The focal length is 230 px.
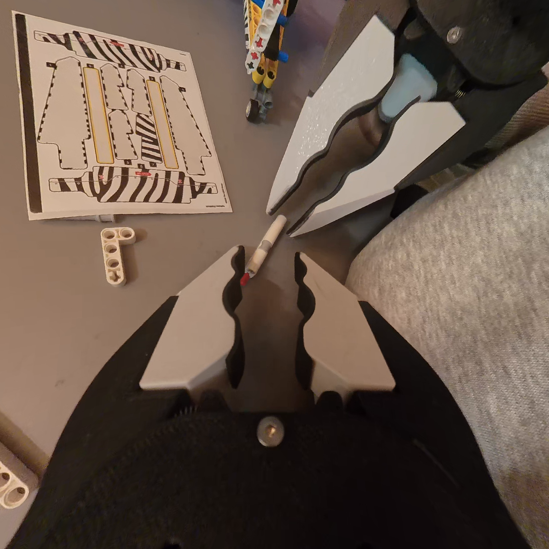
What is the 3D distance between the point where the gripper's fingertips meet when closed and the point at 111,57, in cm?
17.6

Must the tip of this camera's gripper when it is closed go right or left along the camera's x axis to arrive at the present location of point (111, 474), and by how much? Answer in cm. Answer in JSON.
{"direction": "left", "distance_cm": 3.1}

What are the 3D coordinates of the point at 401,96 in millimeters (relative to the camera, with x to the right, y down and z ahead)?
(72, -101, 131)

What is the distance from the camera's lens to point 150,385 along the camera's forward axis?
6.3 cm

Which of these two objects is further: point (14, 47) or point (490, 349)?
point (14, 47)

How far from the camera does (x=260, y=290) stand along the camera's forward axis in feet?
0.52

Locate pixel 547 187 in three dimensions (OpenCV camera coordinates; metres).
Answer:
(0.123, -0.039, 0.104)

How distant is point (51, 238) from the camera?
0.12 metres

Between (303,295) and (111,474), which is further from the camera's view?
(303,295)

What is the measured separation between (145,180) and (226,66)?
0.14 meters

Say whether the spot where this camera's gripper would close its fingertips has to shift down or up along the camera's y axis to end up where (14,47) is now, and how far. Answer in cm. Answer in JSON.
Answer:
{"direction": "up", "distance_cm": 12.0}

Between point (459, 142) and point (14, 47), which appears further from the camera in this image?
point (14, 47)

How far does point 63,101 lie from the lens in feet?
0.45

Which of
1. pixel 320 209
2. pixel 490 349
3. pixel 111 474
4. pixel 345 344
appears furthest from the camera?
pixel 320 209

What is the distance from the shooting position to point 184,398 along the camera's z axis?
6.1 cm

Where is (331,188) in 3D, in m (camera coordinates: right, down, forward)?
(0.052, -0.079, 0.211)

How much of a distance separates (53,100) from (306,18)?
0.969 ft

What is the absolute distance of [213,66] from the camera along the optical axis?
0.20m

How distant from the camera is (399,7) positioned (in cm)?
10.2

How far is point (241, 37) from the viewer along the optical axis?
219mm

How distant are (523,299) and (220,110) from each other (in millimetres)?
225

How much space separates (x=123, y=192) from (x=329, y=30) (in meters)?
0.34

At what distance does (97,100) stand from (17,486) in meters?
0.20

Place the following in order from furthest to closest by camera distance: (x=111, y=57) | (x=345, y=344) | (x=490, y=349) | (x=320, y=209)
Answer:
(x=111, y=57) > (x=320, y=209) > (x=490, y=349) > (x=345, y=344)

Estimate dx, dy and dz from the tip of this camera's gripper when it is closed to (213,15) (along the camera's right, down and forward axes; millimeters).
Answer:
(-56, -224, 60)

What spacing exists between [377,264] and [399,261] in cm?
1.2

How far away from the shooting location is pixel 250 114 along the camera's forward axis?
0.608 feet
